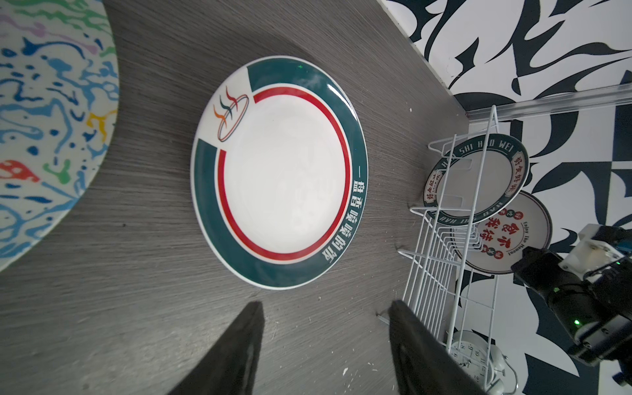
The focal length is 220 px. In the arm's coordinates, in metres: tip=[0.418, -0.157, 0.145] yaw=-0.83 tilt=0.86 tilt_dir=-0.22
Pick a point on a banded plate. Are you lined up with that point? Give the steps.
Banded plate: pixel (280, 174)
Where the gripper would land if lowered vertically: (229, 260)
Error right in the image ≈ 0.054 m
Error up in the image ≈ 0.062 m
Image right, in the arm's axes = (cos(yaw), sin(yaw)) = (cos(-0.83), sin(-0.83)) = (0.675, -0.738)
Image up, in the arm's axes = (-sin(yaw), cos(yaw)) = (0.738, 0.675)
Move = error right · image right + error up · image up = 0.054 · (0.675, -0.738) + 0.062 · (0.738, 0.675) = (0.082, 0.002) m
Target = tip + move = (0.418, -0.157) + (0.082, 0.002) = (0.500, -0.155) m
Length of the move = √(0.082² + 0.002²) = 0.082 m
Lined up (within 0.02 m)? 0.082 ≥ 0.02, so no
